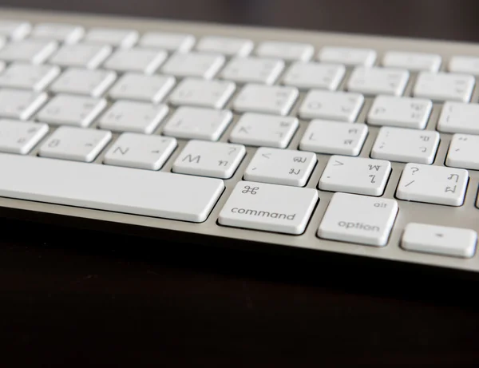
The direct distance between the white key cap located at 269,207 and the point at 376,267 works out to 26 mm.
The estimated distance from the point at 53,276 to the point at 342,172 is 66 mm.
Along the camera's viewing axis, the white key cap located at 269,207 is 192 mm out.
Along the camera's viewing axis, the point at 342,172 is 200 mm out.
